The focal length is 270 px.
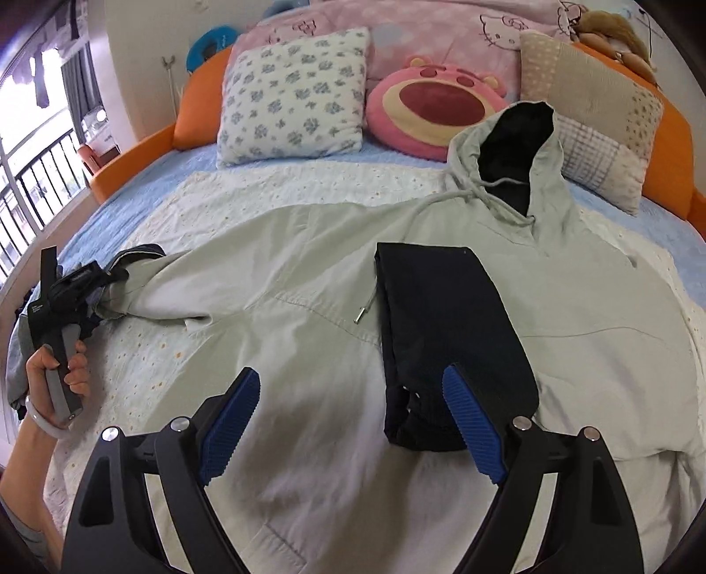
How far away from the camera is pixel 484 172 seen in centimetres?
38.5

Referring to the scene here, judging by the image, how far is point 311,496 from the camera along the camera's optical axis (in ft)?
0.430

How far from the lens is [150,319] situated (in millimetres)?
291

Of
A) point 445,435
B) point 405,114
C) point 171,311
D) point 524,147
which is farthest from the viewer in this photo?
point 405,114

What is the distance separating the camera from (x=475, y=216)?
0.281 m

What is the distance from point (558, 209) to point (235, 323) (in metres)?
0.456

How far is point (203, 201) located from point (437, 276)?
19.42 inches

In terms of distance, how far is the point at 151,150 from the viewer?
2.539 feet

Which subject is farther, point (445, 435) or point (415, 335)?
point (415, 335)

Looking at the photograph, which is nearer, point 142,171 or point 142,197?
point 142,197

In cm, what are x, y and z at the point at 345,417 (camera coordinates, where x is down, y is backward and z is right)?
(8.2, -16.6, -0.5)

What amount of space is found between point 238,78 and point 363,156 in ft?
1.409

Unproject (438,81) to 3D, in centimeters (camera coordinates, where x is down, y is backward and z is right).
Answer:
(-44.7, -42.1, 18.1)

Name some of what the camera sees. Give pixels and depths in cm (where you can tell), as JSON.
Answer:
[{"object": "hoodie", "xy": [309, 274], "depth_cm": 25.5}, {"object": "pale bangle", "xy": [38, 417]}]

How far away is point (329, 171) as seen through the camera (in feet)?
1.541

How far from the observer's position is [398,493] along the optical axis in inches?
5.12

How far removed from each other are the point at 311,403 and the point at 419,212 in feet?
0.750

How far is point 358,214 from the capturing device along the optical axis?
304 millimetres
